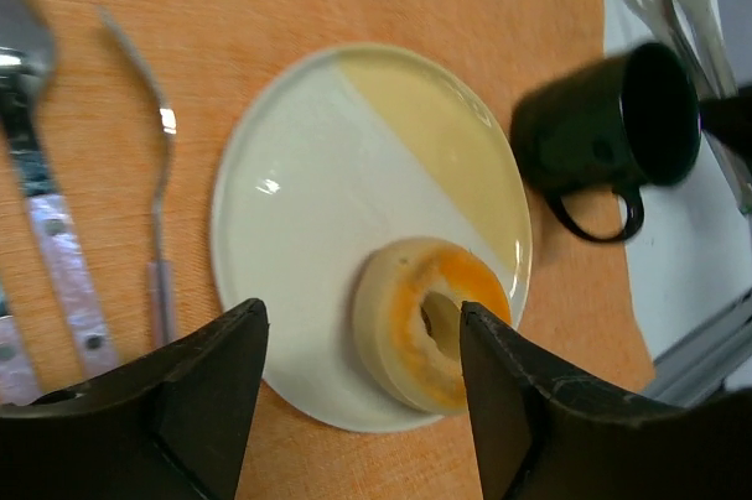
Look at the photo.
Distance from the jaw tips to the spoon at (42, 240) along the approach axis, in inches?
1.3 inches
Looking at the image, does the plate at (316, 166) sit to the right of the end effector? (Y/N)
N
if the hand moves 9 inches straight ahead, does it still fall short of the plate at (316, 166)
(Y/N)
N
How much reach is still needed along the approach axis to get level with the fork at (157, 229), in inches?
2.2 inches
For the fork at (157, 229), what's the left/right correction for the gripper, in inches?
left 3.5 inches
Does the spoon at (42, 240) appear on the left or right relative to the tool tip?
left
